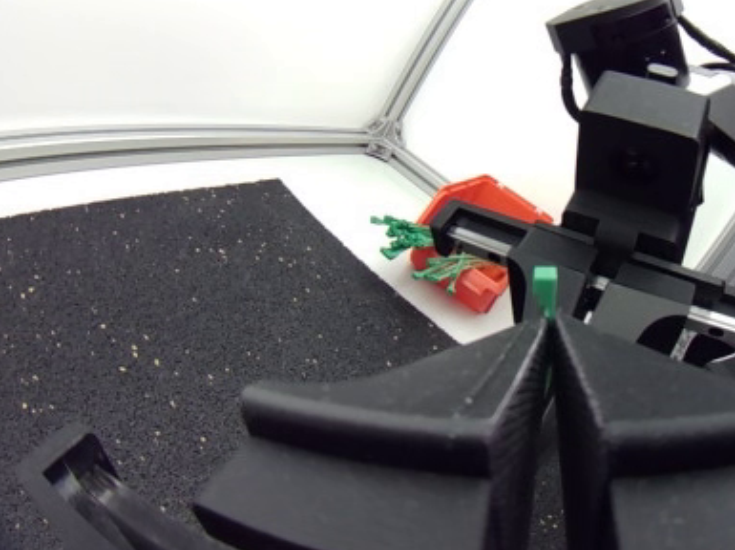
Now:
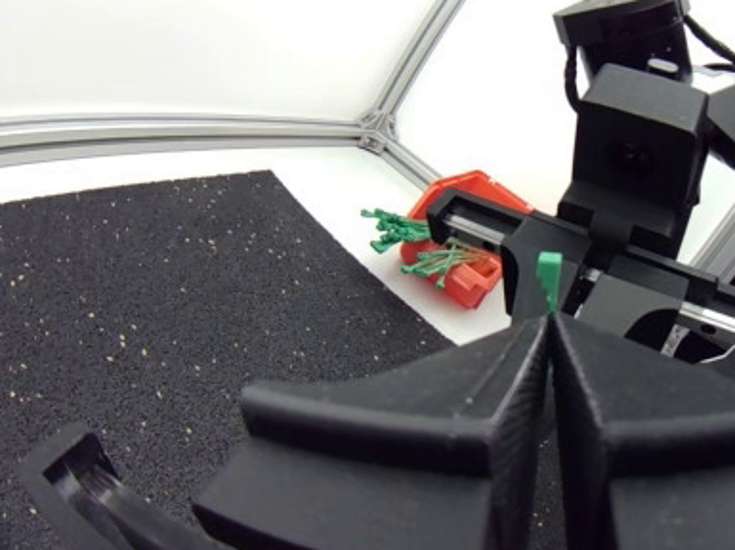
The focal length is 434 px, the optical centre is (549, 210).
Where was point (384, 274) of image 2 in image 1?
[395, 280]
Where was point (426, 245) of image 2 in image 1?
[435, 252]
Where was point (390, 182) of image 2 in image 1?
[398, 188]
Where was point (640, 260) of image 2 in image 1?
[646, 267]
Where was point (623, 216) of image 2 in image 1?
[628, 224]
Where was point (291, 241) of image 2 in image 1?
[301, 249]
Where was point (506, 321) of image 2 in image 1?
[510, 324]
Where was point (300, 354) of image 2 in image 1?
[313, 361]
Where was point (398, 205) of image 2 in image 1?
[407, 211]
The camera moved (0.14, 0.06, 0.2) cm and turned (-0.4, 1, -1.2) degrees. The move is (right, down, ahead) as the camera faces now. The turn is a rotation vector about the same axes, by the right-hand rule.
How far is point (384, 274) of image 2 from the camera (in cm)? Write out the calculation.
In image 1: (395, 280)
Lens distortion: too large to triangulate
Depth ≈ 52.9 cm
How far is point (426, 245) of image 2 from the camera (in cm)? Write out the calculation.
In image 1: (435, 252)
Lens distortion: small
Corrected for the turn = (435, 252) rotated by (0.4, -1, 1.2) degrees = (426, 247)
Shift in y = 247 - 245 = 2 px, too small to triangulate
Depth ≈ 53.8 cm
